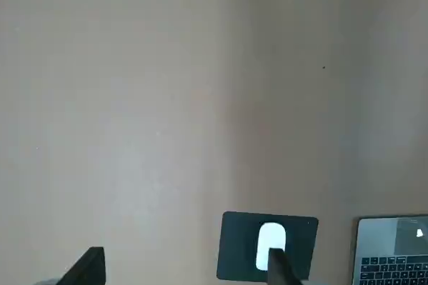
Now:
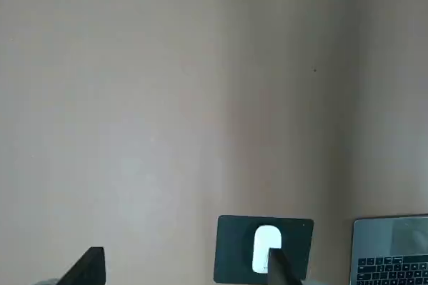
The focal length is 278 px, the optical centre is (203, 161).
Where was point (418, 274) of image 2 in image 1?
[421, 274]
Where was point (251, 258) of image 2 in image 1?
[254, 255]
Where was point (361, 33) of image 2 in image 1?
[372, 30]
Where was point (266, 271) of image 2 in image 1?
[267, 269]
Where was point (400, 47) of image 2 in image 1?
[410, 45]
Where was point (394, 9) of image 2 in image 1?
[406, 7]
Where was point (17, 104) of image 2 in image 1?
[22, 95]
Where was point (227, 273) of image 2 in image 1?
[231, 270]
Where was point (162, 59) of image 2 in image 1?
[170, 53]
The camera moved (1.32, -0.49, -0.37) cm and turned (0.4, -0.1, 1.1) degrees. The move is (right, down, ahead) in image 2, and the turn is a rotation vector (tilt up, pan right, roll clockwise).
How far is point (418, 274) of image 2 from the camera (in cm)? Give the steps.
In image 1: (421, 274)
Lens distortion: small
With the camera's turn undone = (421, 274) rotated by (-0.4, 0.1, -1.1) degrees = (425, 272)
Disparity in x = 425 − 418 = 7 px, too small to triangulate
Depth ≈ 61.8 cm
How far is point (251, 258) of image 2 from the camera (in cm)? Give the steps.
In image 1: (254, 255)
Lens distortion: small
With the camera's turn undone = (254, 255) rotated by (-0.4, 0.1, -1.1) degrees = (256, 256)
Disparity in x = 256 − 251 = 5 px, too small to triangulate
Depth ≈ 60.9 cm
